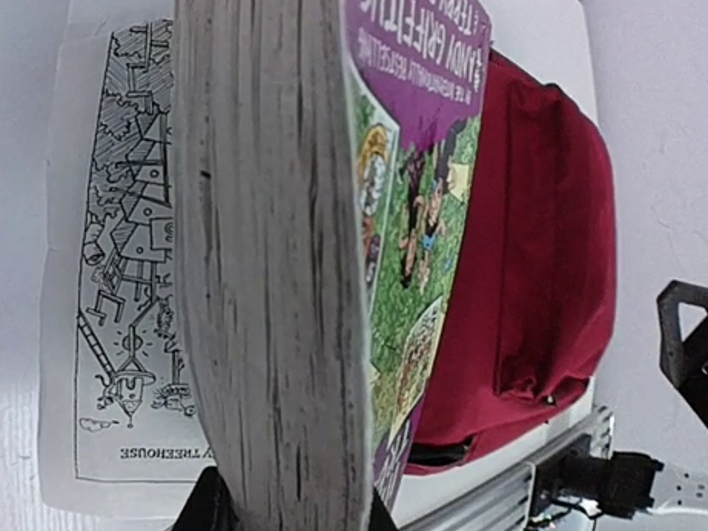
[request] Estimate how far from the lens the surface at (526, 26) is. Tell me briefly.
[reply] About 61 cm from the camera.
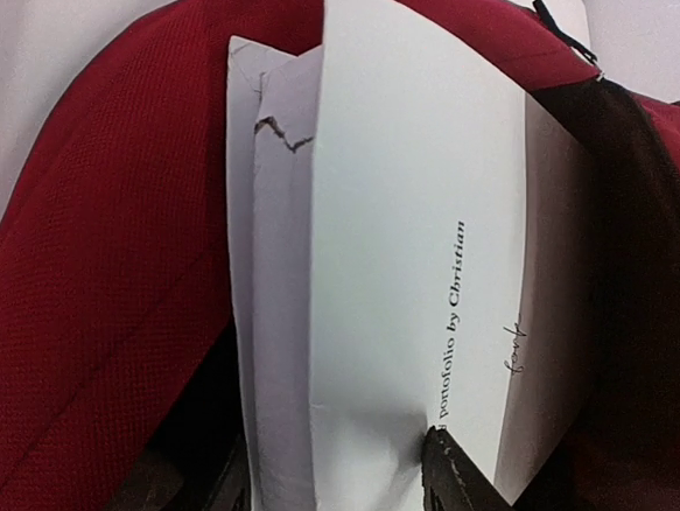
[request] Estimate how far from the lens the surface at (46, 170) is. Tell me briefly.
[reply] About 7 cm from the camera.
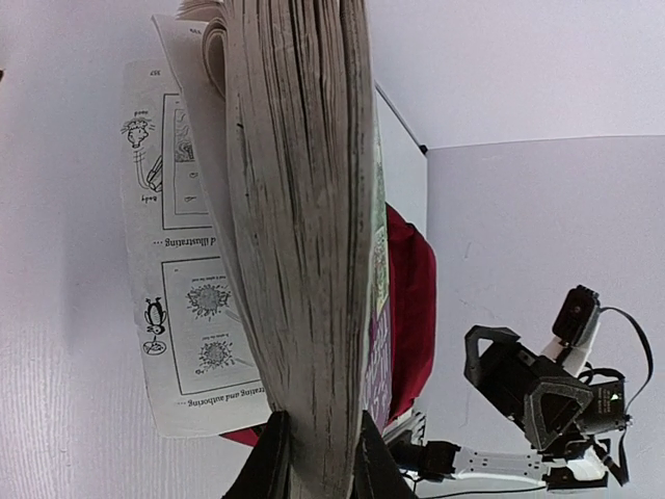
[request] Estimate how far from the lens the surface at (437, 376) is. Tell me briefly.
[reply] About 85 cm from the camera.
